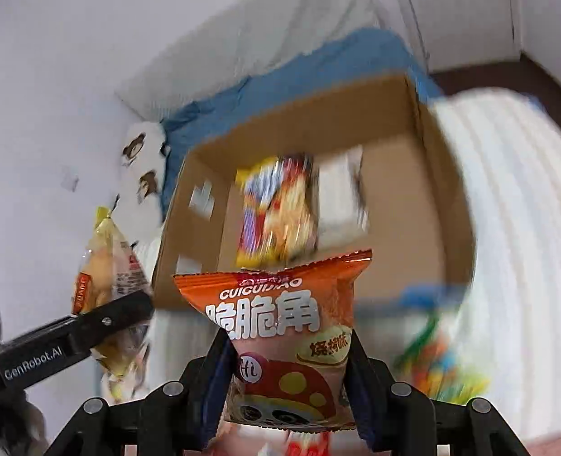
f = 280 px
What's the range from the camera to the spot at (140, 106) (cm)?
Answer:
Approx. 146.7 centimeters
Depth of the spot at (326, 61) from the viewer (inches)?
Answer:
Approx. 37.2 inches
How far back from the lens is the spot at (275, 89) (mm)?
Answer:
Approx. 1039 millimeters
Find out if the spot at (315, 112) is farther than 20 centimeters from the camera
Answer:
Yes
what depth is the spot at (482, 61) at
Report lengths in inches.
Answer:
Approx. 39.0 inches
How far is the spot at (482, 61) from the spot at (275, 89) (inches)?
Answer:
Approx. 45.0 inches
